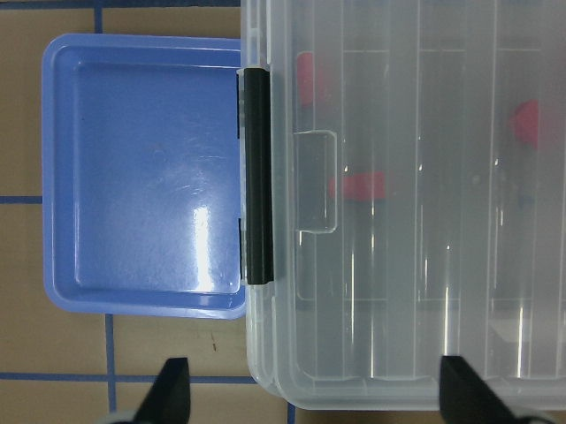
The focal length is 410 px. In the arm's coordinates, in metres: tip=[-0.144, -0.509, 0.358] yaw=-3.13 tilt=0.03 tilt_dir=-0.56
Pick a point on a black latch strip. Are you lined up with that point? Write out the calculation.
Black latch strip: at (256, 77)
Spot straight below the gripper: (302, 234)
Error right in the image ≈ -0.038 m
Error up in the image ≈ 0.151 m
Image right, in the arm's axes = (cos(yaw), sin(yaw)) = (cos(-3.13), sin(-3.13)) = (-1.000, -0.012)
Image up, in the arm's axes = (-sin(yaw), cos(yaw)) = (0.012, -1.000)
Move = error right · image right + error up · image up = -0.038 · (-1.000, -0.012) + 0.151 · (0.012, -1.000) = (0.040, -0.151) m
Goal = tip + move = (-0.144, -0.509) + (0.040, -0.151) = (-0.104, -0.660) m
Distance to move = √(0.040² + (-0.151)²) = 0.156 m
Lined up (within 0.02 m)? 0.156 ≥ 0.02, so no
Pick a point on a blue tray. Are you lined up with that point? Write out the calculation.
Blue tray: at (142, 156)
Spot straight below the gripper: (302, 234)
Error right in the image ≈ -0.198 m
Error up in the image ≈ 0.098 m
Image right, in the arm's axes = (cos(yaw), sin(yaw)) = (cos(-3.13), sin(-3.13)) = (-1.000, -0.012)
Image up, in the arm's axes = (-sin(yaw), cos(yaw)) = (0.012, -1.000)
Move = error right · image right + error up · image up = -0.198 · (-1.000, -0.012) + 0.098 · (0.012, -1.000) = (0.199, -0.096) m
Goal = tip + move = (-0.144, -0.509) + (0.199, -0.096) = (0.055, -0.605) m
Distance to move = √(0.199² + (-0.096)²) = 0.221 m
Lined up (within 0.02 m)? 0.221 ≥ 0.02, so no
